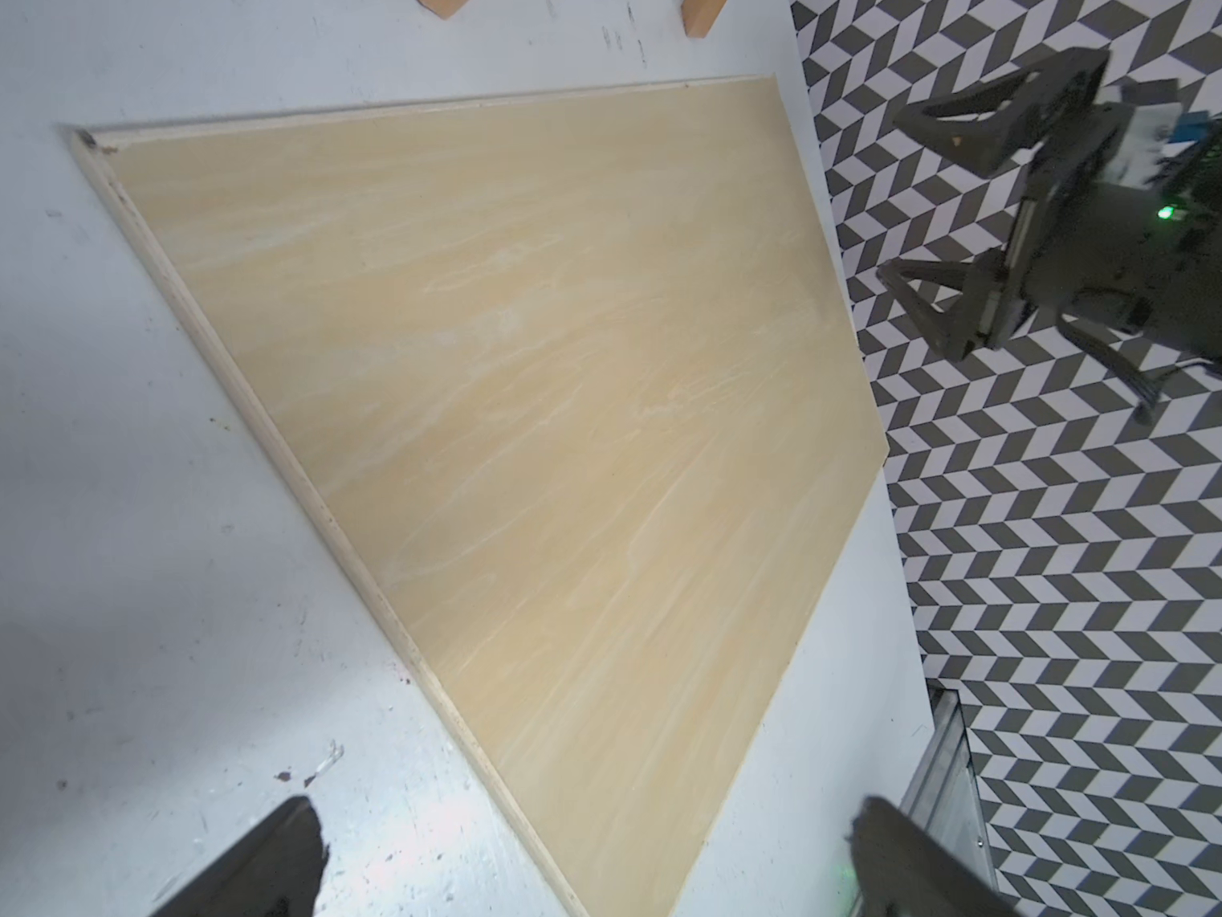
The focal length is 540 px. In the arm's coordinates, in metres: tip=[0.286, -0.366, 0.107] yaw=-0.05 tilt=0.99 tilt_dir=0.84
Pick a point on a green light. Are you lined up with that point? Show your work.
Green light: at (1167, 212)
Spot straight below the gripper: (340, 735)
Offset right in the picture ≈ 0.283 m
Offset up in the picture ≈ 0.202 m
Picture right, in the arm's axes = (cos(yaw), sin(yaw)) = (cos(-0.05), sin(-0.05)) = (0.999, -0.050)
Picture up, in the arm's axes = (-sin(yaw), cos(yaw)) = (0.050, 0.999)
Move = offset right * picture right + offset up * picture up = 0.283 * (0.999, -0.050) + 0.202 * (0.050, 0.999) = (0.293, 0.188) m
Target = tip + move = (0.286, -0.366) + (0.293, 0.188) = (0.579, -0.178) m
Length of the move = sqrt(0.293^2 + 0.188^2) = 0.348 m
Lined up (within 0.02 m)? 0.348 >= 0.02, so no
